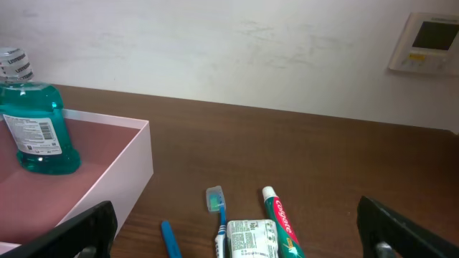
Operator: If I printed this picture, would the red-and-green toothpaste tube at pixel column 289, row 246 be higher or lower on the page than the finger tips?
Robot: Lower
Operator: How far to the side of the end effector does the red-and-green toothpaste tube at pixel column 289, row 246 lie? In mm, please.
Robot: 67 millimetres right
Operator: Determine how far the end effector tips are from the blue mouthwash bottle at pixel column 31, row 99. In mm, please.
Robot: 304 millimetres
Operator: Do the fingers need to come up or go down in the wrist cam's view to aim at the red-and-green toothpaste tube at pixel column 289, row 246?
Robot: Down
